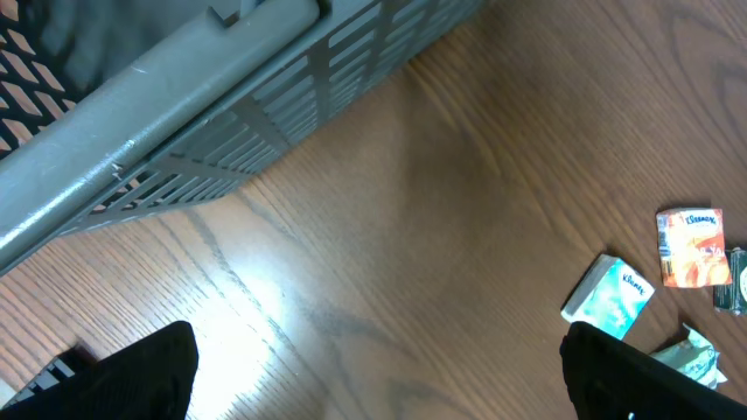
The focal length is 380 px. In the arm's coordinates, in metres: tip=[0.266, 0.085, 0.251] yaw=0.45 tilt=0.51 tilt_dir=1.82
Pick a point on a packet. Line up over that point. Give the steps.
Packet: pixel (613, 292)
Where the gripper would land: (344, 258)
Error right in the image: about 0.247 m
Error up in the image: about -0.028 m
Image right, in the arm's axes = (cos(yaw), sin(yaw)) = (cos(0.45), sin(0.45)) = (0.900, 0.435)
Image up, in the arm's axes = (-sin(yaw), cos(yaw)) = (-0.435, 0.900)
Move = error right * image right + error up * image up = 0.247 * (0.900, 0.435) + (-0.028) * (-0.435, 0.900) = (0.234, 0.082) m
Target = tip + move = (0.266, 0.085) + (0.234, 0.082) = (0.500, 0.167) m
Length of the move = sqrt(0.234^2 + 0.082^2) = 0.248 m
Lined up already (within 0.02 m)? 0.248 >= 0.02, so no
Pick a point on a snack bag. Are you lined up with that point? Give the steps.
Snack bag: pixel (691, 226)
Where the gripper would land: (344, 258)
Error right in the image: about 0.325 m
Error up in the image: about 0.033 m
Image right, in the arm's axes = (cos(yaw), sin(yaw)) = (cos(0.45), sin(0.45)) = (0.900, 0.435)
Image up, in the arm's axes = (-sin(yaw), cos(yaw)) = (-0.435, 0.900)
Move = error right * image right + error up * image up = 0.325 * (0.900, 0.435) + 0.033 * (-0.435, 0.900) = (0.278, 0.171) m
Target = tip + move = (0.266, 0.085) + (0.278, 0.171) = (0.544, 0.256) m
Length of the move = sqrt(0.278^2 + 0.171^2) = 0.326 m
Lined up (within 0.02 m)? 0.326 >= 0.02, so no
